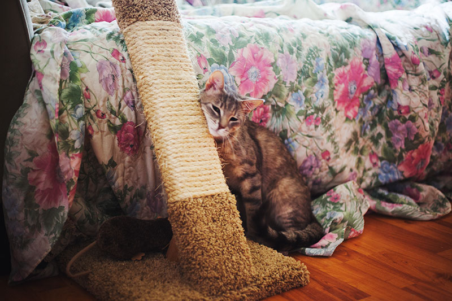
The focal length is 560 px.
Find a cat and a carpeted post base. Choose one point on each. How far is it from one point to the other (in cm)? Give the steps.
Cat: pixel (259, 172), depth: about 97.3 cm
Carpeted post base: pixel (173, 278), depth: about 82.5 cm
Difference across the image: about 20.4 cm
Depth difference = 97.3 - 82.5 = 14.8 cm
Straight-line distance = sqrt(difference across the image^2 + depth difference^2) = sqrt(20.4^2 + 14.8^2) = 25.2 cm
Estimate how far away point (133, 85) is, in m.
0.916
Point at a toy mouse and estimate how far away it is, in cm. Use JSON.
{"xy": [128, 238], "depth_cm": 87.2}
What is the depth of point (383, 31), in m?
1.161
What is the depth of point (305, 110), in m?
1.075
